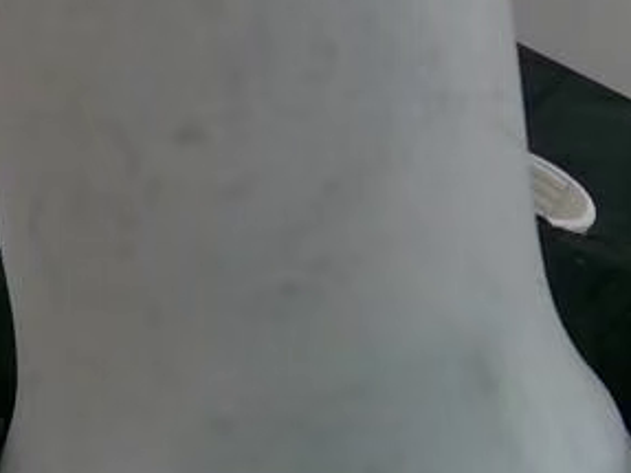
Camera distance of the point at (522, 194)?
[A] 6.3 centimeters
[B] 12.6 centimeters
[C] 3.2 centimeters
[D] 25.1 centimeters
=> [A] 6.3 centimeters
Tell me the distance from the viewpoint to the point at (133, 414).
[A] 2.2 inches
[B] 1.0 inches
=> [A] 2.2 inches
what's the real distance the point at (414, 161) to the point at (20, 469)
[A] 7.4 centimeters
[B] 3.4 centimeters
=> [B] 3.4 centimeters
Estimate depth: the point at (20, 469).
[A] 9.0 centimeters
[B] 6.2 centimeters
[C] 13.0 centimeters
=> [B] 6.2 centimeters
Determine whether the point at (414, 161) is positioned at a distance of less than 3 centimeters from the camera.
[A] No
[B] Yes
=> [A] No
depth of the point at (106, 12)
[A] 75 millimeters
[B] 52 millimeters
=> [B] 52 millimeters
